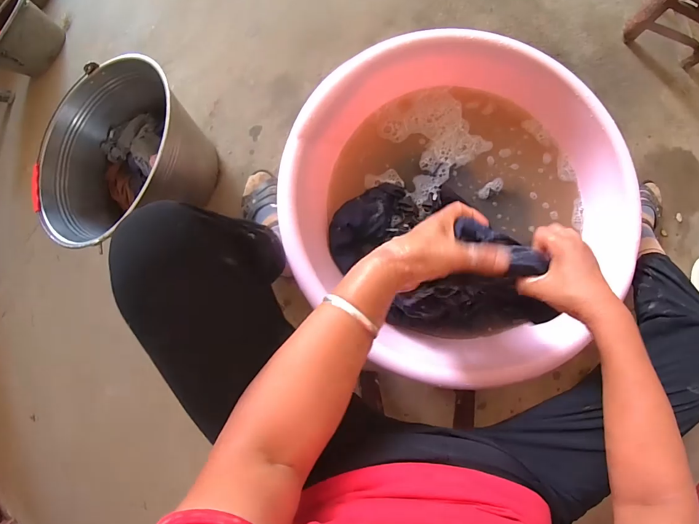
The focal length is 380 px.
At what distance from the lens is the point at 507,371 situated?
518 millimetres

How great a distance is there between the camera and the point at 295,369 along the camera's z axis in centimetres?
30.1

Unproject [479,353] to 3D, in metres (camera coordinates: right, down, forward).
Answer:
(0.205, 0.144, 0.562)

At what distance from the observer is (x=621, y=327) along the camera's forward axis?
0.297 m

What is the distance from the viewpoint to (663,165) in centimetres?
67.3

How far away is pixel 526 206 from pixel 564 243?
0.307m

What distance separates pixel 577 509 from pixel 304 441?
1.182 feet

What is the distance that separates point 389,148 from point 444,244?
0.360 meters

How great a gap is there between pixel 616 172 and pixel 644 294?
213mm

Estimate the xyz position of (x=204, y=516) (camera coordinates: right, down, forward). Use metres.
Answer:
(-0.098, 0.152, 0.184)

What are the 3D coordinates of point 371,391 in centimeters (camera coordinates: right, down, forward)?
(3.8, 24.1, 67.7)

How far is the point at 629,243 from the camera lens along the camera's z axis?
0.499 metres

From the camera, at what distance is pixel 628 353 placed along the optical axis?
0.283 meters

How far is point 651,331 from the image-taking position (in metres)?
0.376

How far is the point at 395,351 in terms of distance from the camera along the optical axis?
553 millimetres

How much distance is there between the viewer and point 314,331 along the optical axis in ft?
1.059

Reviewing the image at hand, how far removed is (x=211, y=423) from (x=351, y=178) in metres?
0.472
